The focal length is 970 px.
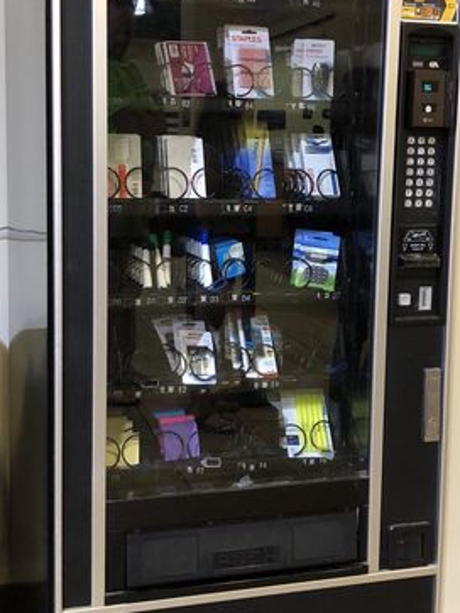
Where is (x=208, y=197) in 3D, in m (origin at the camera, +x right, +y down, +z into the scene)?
(-0.05, -0.24, 2.15)

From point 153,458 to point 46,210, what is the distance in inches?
23.6

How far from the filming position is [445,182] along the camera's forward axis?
83.6 inches

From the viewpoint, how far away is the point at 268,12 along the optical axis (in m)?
2.16

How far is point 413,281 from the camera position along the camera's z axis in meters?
2.12

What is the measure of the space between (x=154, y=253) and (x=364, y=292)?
0.47m

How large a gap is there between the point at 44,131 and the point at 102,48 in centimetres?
20

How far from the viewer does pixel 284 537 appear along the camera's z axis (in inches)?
83.0

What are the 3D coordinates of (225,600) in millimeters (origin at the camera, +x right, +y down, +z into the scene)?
(-9, 630, 2081)

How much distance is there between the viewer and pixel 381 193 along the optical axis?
2.06 meters

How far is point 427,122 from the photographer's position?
2.06m

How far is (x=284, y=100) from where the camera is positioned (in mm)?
2162

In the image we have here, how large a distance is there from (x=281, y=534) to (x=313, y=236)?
669 mm

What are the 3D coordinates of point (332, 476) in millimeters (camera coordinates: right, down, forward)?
(227, 378, 2159)

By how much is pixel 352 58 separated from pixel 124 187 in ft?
1.90

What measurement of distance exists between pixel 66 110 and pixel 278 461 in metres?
0.89

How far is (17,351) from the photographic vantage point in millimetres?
2481

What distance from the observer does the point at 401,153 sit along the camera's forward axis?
207 cm
